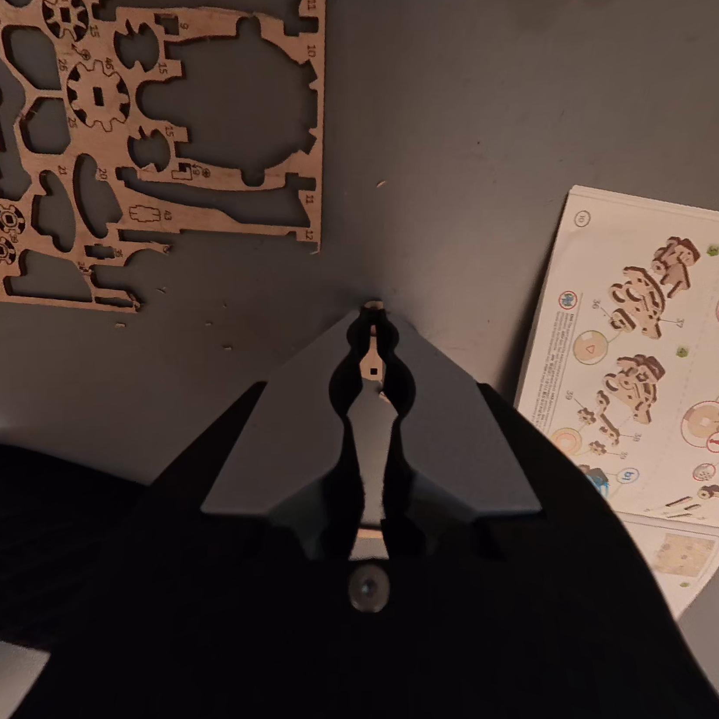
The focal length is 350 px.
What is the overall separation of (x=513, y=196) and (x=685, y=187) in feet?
0.22

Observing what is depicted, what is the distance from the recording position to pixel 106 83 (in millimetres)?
131

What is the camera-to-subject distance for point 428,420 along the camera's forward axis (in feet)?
0.27

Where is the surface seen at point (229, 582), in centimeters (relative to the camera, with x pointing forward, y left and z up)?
(5.4, 1.9, -3.2)

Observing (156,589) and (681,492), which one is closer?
(156,589)

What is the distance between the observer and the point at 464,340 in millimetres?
161

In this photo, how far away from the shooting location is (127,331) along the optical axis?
170 millimetres

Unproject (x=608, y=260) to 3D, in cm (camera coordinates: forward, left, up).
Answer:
(14.1, -10.6, 4.2)

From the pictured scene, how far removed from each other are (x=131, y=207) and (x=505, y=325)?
0.550 feet

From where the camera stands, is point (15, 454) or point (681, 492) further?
point (15, 454)

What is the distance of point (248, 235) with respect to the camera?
5.93 inches

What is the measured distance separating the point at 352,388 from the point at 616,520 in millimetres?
69

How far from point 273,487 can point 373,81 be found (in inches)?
5.64

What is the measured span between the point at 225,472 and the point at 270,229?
0.10m

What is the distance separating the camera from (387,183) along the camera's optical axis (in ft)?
0.46

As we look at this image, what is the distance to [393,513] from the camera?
0.20 m

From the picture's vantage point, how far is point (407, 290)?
155 millimetres

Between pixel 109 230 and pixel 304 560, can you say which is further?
pixel 109 230

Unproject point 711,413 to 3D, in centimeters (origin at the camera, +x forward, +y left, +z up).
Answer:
(15.1, -15.9, -2.4)

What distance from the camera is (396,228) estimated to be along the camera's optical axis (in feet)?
0.48

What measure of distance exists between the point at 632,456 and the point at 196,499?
183 millimetres

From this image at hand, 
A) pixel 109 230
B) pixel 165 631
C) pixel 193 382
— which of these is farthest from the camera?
pixel 193 382

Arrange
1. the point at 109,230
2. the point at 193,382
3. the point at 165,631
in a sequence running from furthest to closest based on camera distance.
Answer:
the point at 193,382, the point at 109,230, the point at 165,631
